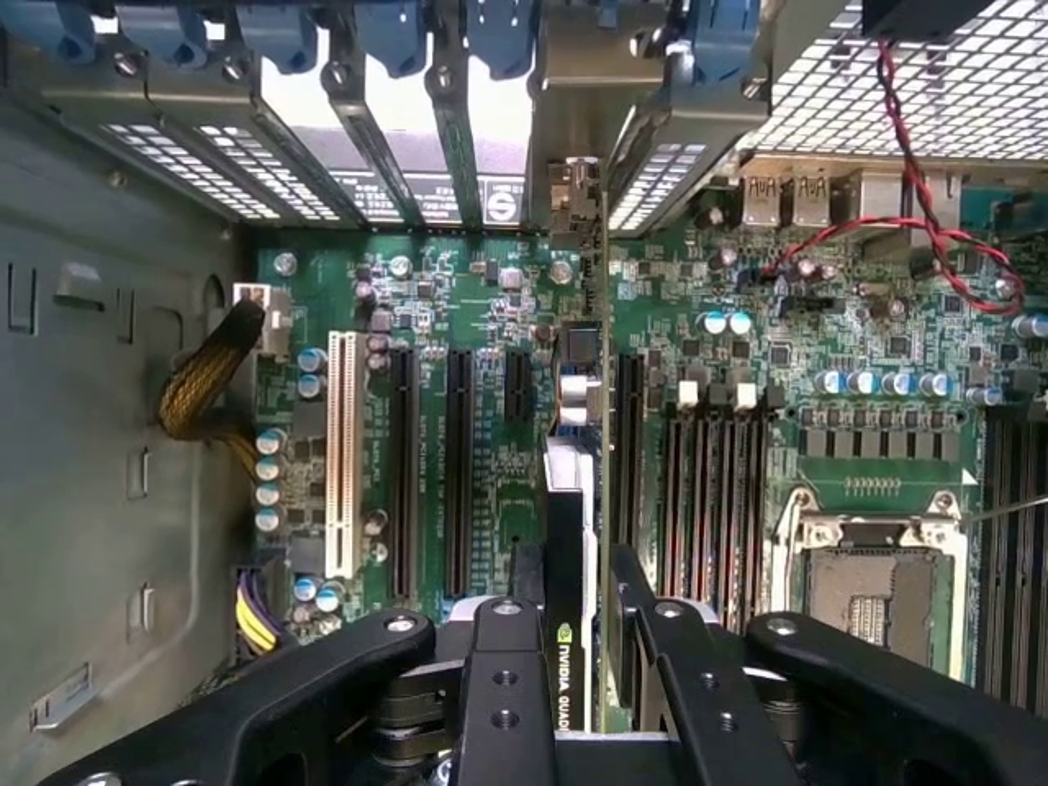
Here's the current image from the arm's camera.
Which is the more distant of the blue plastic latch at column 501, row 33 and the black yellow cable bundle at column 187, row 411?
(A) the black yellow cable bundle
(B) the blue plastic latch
A
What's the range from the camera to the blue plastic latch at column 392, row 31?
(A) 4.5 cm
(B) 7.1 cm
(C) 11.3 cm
C
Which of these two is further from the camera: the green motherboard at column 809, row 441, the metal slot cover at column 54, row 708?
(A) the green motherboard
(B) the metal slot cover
A
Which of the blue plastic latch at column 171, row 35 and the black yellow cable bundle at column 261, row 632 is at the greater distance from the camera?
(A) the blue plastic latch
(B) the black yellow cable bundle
B
